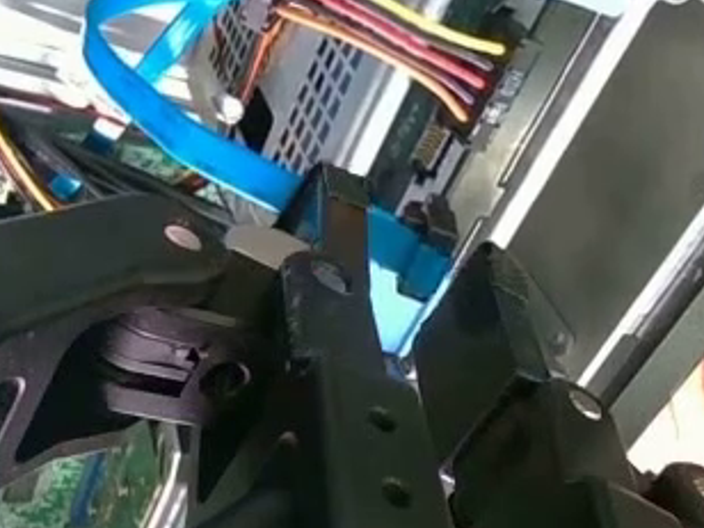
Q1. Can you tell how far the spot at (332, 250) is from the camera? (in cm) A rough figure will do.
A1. 13 cm

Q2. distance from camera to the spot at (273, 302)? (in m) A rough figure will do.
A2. 0.11 m

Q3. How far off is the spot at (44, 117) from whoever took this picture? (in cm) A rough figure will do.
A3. 27 cm

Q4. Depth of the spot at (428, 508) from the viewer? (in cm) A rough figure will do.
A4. 8 cm

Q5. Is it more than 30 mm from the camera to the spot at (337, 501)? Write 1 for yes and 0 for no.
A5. 1

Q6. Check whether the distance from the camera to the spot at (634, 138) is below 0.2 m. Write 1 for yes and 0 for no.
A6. 0

